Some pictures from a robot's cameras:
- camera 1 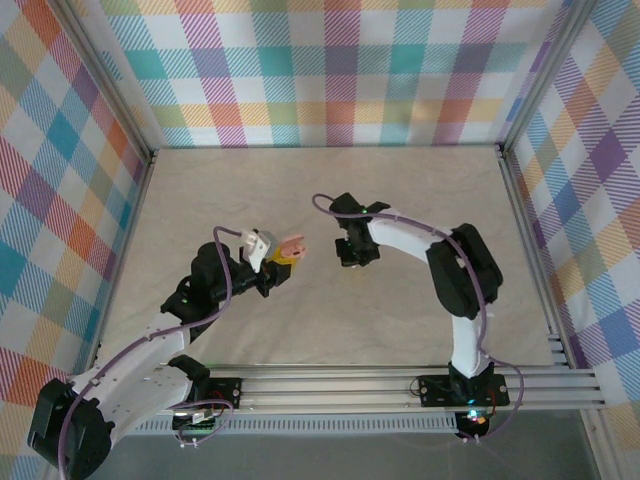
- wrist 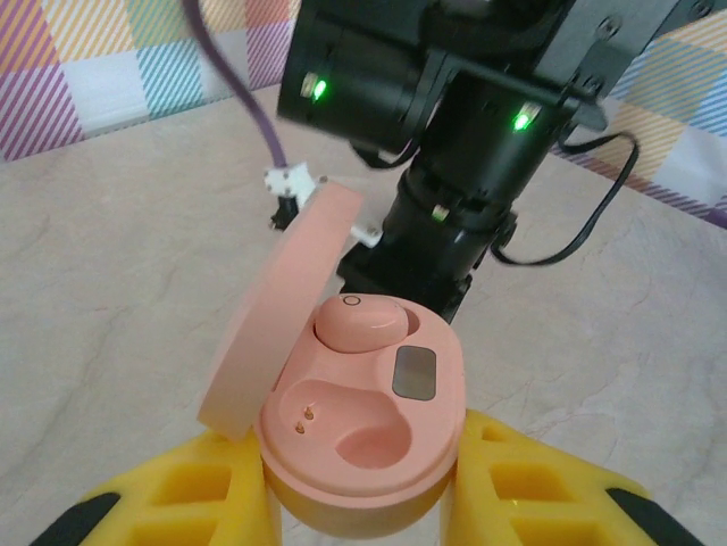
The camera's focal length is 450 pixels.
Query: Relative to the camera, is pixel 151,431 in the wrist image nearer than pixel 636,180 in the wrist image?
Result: Yep.
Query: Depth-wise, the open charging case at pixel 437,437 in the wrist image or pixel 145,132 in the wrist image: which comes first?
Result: open charging case at pixel 437,437 in the wrist image
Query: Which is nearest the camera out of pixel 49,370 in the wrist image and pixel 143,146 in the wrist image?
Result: pixel 49,370 in the wrist image
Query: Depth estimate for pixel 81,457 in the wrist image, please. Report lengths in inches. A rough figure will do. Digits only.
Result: 11
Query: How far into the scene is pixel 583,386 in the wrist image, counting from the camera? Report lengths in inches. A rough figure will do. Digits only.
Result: 14
